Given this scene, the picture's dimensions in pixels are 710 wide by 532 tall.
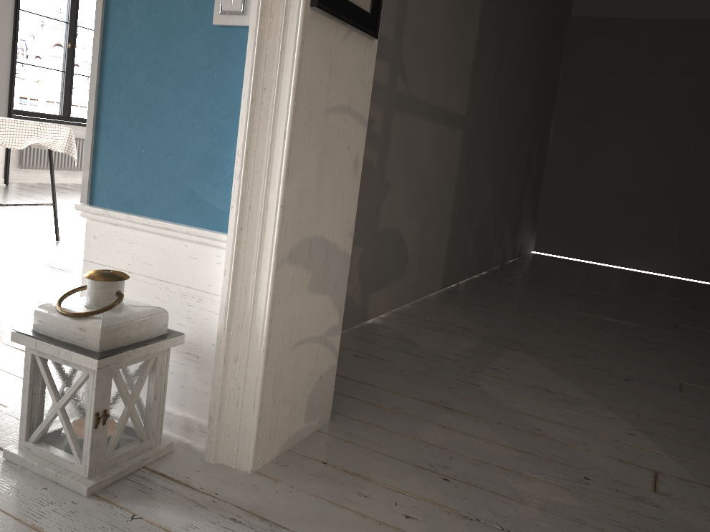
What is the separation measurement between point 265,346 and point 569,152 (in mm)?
6090

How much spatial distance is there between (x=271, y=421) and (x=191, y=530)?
0.37 m

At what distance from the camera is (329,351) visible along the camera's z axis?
194cm

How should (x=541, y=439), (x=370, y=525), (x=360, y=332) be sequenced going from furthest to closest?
(x=360, y=332)
(x=541, y=439)
(x=370, y=525)

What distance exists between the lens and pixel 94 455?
1502mm

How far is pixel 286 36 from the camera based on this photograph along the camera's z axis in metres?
1.49

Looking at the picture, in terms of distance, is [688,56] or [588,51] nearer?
[688,56]

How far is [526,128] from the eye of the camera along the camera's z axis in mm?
5767

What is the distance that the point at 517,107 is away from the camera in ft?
17.5

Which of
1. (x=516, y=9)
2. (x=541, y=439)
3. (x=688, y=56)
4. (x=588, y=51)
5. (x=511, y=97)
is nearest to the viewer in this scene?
(x=541, y=439)

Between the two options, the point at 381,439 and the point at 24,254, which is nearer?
the point at 381,439

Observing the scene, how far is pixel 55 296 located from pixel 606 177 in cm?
569

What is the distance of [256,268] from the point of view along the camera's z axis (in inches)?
62.5

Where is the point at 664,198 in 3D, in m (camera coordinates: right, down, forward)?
(3.23, -0.70, 6.56)

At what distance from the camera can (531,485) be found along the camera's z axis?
179 cm

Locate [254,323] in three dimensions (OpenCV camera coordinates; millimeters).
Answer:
(-253, 145, 1613)

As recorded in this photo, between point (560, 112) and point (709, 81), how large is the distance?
4.79 feet

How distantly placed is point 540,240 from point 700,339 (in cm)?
339

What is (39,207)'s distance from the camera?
19.0ft

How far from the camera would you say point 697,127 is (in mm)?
6347

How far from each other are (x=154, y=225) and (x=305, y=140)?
1.63 ft

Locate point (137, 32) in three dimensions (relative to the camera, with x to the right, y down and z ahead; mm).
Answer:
(-607, -651, 1732)

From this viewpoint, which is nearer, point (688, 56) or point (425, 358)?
point (425, 358)
